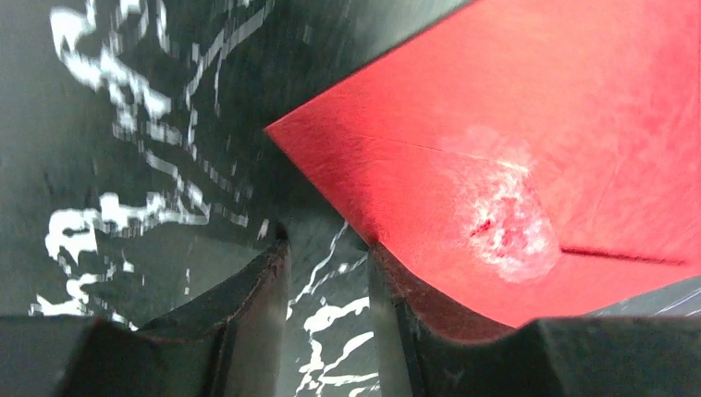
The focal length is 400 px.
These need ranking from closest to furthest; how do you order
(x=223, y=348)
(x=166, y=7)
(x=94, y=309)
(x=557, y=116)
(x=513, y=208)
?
(x=223, y=348) < (x=166, y=7) < (x=557, y=116) < (x=513, y=208) < (x=94, y=309)

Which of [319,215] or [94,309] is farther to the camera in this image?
[94,309]

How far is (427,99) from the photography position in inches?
4.28

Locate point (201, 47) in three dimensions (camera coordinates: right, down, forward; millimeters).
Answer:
(-37, -37, 97)

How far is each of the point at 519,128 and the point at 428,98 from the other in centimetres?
2.9

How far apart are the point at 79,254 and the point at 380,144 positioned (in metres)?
0.118

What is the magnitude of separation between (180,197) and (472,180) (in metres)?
0.094

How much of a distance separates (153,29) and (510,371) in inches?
3.97

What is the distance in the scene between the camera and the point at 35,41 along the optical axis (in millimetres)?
93

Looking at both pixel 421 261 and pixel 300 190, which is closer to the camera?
pixel 300 190

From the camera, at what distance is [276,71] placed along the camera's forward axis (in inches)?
4.07

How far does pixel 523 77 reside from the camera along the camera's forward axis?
4.18 inches

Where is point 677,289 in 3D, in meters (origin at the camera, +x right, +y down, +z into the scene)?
(0.149, 0.041, 0.187)

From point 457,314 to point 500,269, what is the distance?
0.287 feet

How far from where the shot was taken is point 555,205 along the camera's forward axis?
0.139 m

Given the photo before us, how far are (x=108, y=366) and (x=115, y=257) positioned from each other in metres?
0.129

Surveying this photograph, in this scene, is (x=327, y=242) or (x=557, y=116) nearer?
(x=557, y=116)

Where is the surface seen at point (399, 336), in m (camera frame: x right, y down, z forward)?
(0.009, 0.027, 0.078)

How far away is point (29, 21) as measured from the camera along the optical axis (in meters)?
0.090

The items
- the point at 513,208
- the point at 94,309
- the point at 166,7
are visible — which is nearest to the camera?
the point at 166,7

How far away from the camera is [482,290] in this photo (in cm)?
16.9

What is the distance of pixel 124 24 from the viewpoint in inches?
3.62

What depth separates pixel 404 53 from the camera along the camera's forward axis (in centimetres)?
10.1
